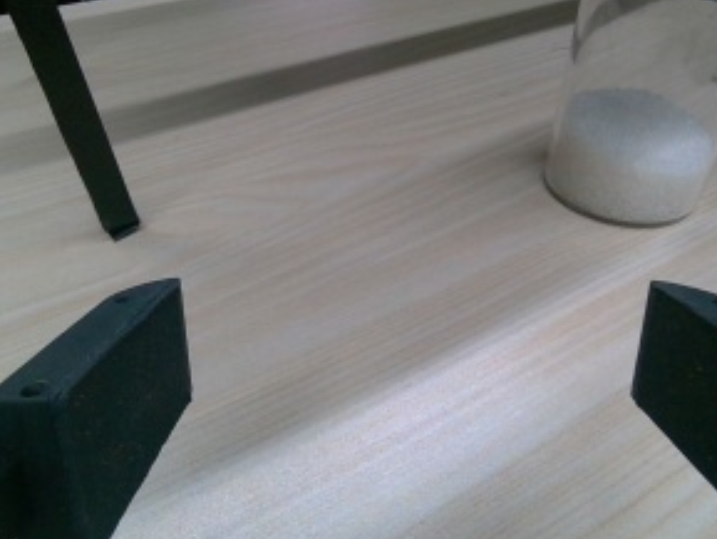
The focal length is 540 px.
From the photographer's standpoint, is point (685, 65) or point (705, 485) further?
point (685, 65)

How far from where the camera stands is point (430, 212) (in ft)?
0.837

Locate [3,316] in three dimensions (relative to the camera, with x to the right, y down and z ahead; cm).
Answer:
(-13.4, 1.8, 20.4)

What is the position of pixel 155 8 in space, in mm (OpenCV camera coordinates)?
(-199, -255, 525)

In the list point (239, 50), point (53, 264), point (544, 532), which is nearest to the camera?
point (544, 532)

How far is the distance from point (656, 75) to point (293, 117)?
0.202 metres

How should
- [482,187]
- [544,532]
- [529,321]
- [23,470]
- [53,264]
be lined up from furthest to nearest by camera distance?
1. [482,187]
2. [53,264]
3. [529,321]
4. [544,532]
5. [23,470]

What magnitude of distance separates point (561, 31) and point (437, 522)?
1.503 ft

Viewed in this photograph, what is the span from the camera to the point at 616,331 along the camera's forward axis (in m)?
0.196

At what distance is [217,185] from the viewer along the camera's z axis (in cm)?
27.5

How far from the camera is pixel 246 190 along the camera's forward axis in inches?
10.67

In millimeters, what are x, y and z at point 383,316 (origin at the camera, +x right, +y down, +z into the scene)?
(9, 18, 203)

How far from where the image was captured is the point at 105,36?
45.9 cm

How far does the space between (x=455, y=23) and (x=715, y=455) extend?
48.1cm

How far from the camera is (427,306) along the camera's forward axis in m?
0.206

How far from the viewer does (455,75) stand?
0.390 m

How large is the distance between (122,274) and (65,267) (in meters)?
0.026

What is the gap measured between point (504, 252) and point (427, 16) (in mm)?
361

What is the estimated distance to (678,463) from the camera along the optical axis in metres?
0.156

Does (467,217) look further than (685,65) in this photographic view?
Yes

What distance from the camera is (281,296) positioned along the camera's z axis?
0.695ft

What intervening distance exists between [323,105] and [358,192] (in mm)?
108

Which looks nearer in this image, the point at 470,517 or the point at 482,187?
the point at 470,517
